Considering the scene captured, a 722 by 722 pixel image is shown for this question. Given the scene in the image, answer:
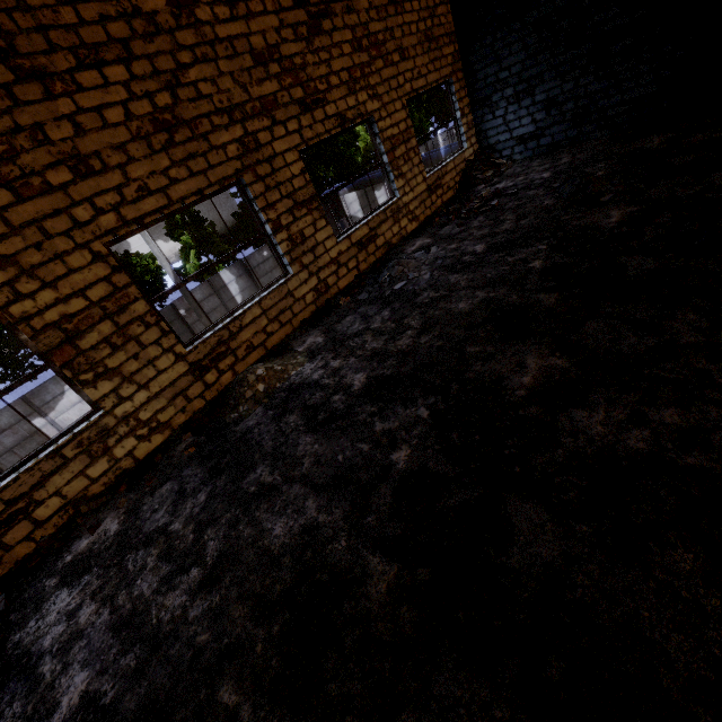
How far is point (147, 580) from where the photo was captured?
162 inches

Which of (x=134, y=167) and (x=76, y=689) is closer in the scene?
(x=76, y=689)

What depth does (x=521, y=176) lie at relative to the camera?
439 inches

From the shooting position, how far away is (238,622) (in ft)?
10.8

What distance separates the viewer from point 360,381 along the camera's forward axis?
5.63 meters

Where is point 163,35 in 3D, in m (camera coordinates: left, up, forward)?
(3.26, 5.36, 5.95)

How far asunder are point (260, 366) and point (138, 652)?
4.36 meters

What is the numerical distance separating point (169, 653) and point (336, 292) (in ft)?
24.4

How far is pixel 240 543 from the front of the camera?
4.01 metres

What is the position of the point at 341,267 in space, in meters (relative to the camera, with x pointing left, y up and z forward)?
(0.50, 2.37, 9.20)

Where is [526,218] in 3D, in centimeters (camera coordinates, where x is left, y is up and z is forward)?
(-380, 328, 830)

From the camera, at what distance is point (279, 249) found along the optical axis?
7965 mm

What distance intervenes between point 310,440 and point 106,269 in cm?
427

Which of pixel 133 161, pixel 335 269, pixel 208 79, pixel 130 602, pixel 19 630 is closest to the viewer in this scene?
pixel 130 602

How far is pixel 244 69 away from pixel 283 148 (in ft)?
4.74

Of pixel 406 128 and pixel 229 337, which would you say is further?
pixel 406 128

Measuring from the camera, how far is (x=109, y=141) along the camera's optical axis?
5.59 meters

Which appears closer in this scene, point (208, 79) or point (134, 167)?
point (134, 167)

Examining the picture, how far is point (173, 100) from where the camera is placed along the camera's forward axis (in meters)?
6.14

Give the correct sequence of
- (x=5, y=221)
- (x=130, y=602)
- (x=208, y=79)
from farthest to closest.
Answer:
(x=208, y=79)
(x=5, y=221)
(x=130, y=602)

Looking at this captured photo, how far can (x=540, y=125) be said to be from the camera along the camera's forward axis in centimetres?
1184

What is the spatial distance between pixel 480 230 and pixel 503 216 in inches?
31.3

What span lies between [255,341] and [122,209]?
126 inches
